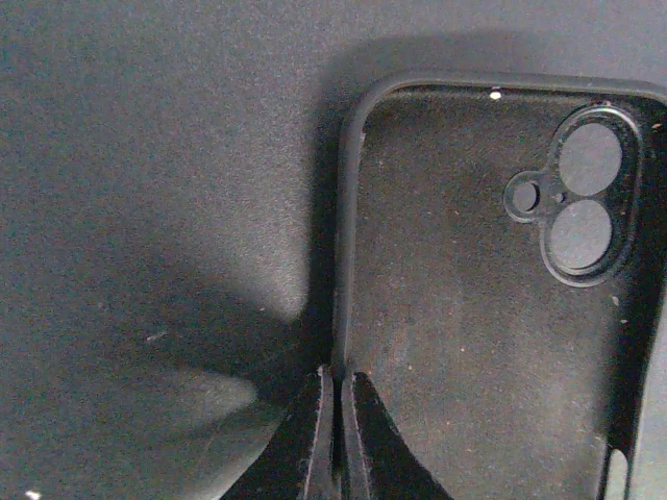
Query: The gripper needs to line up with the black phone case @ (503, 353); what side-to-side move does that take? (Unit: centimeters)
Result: 4.4 cm right, roughly.
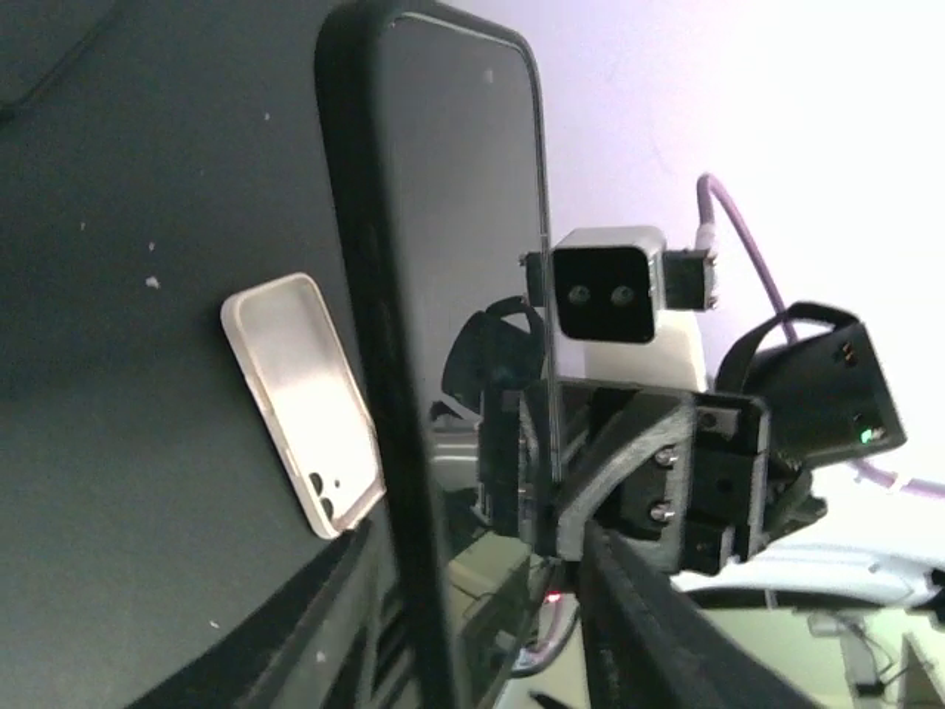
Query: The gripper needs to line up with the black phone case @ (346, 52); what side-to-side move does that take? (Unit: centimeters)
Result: 2.0 cm left, roughly.
